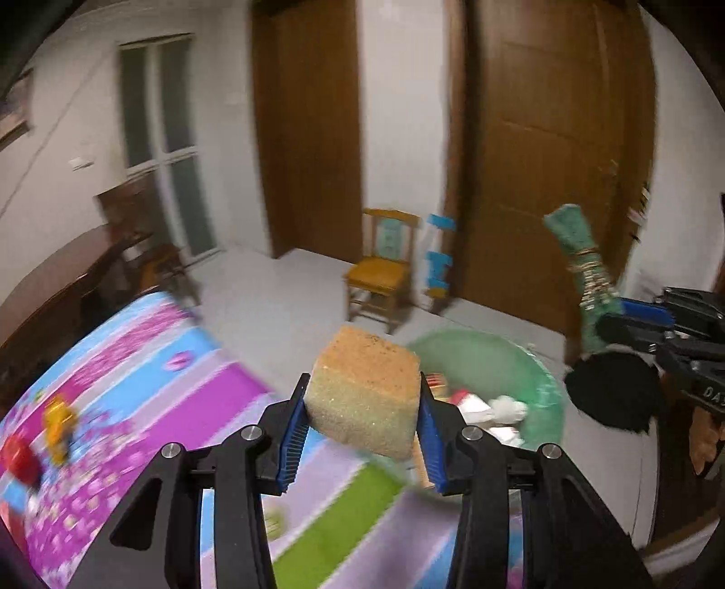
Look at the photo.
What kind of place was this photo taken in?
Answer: An indoor room with a pale tiled floor
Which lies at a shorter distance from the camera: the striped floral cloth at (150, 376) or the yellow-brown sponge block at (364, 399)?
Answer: The yellow-brown sponge block
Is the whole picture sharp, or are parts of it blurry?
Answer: Parts are blurry, especially toward the edges
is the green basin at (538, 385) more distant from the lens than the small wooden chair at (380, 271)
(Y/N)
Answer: N
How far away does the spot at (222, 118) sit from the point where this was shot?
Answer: About 1.57 metres
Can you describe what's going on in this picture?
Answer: A black gripper holds a tan, sponge-like block above a colourful striped cloth and a green basin, while another gripper at the right holds a green item in a room with wooden doors.
